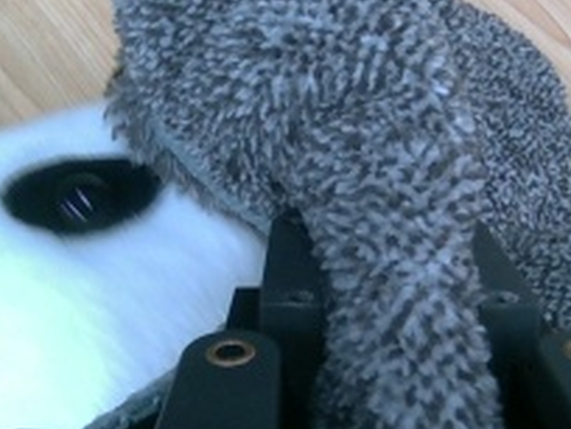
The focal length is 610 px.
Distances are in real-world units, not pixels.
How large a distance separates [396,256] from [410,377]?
0.053 ft

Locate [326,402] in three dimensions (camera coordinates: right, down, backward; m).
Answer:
(0.005, 0.023, -0.075)

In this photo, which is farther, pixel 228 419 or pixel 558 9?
pixel 558 9

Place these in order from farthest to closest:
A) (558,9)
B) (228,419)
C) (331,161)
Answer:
(558,9), (331,161), (228,419)

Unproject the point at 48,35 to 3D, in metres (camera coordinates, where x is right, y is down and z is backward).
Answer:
(-0.088, -0.067, -0.234)

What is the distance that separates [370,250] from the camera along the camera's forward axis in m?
0.080

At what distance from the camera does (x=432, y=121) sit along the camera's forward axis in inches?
3.51

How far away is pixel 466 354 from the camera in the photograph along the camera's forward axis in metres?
0.070

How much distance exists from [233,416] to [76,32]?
206 mm

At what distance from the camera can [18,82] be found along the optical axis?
0.757 feet

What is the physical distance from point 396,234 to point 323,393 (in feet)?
0.075

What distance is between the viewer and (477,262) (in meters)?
0.085

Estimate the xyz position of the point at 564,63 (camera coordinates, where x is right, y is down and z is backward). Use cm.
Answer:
(9.6, -5.2, -20.5)

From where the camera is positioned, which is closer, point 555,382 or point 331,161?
point 555,382

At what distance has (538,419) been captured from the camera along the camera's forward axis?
6.5 cm

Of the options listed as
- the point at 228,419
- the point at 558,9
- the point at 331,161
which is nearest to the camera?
the point at 228,419

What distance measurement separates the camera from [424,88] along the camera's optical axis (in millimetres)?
91

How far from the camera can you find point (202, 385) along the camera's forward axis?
67 mm

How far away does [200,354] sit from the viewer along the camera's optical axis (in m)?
0.073
